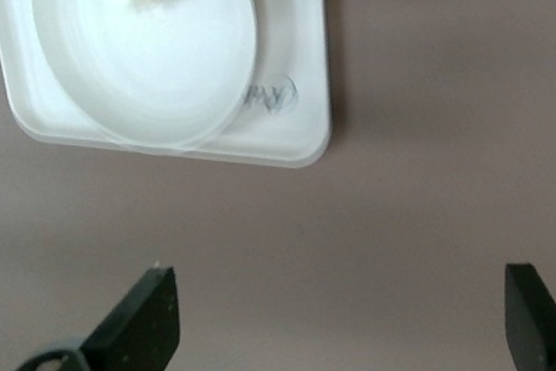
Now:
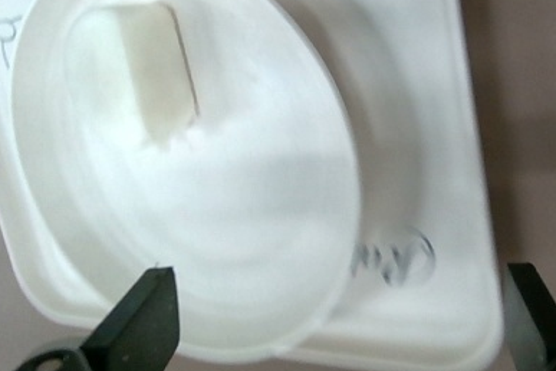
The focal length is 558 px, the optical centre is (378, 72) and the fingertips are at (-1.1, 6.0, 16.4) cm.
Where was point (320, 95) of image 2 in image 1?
out of view
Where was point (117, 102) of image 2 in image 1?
out of view
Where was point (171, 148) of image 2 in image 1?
[140, 17]
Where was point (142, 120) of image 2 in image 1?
out of view
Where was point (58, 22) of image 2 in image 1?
out of view
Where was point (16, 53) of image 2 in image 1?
out of view
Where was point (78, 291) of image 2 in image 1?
[55, 116]
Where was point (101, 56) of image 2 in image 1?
out of view
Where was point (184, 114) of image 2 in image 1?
out of view
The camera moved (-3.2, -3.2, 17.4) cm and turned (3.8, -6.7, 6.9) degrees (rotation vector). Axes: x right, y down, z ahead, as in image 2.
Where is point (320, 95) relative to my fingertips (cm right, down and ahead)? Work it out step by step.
Same point in image 1: out of view, so can't triangulate
Depth ≈ 24.2 cm
Right of the camera = (x − centre x) × depth ÷ focal length = (320 − 378) × 24.2 ÷ 558 = -2.5 cm
Down from the camera = (y − centre y) × depth ÷ focal length = (95 − 72) × 24.2 ÷ 558 = 1.0 cm
From the fingertips = (right, down, depth) − fingertips = (-2.5, 1.0, 24.2) − (-1.1, 6.0, 16.4) = (-1.4, -5.0, 7.8) cm
Would the fingertips close on that exact spot? no
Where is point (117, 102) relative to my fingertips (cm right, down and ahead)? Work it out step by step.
Same point in image 1: out of view, so can't triangulate
Depth ≈ 23.3 cm
Right of the camera = (x − centre x) × depth ÷ focal length = (117 − 378) × 23.3 ÷ 558 = -10.9 cm
Down from the camera = (y − centre y) × depth ÷ focal length = (102 − 72) × 23.3 ÷ 558 = 1.3 cm
From the fingertips = (right, down, depth) − fingertips = (-10.9, 1.3, 23.3) − (-1.1, 6.0, 16.4) = (-9.8, -4.7, 6.9) cm
Would the fingertips close on that exact spot? no
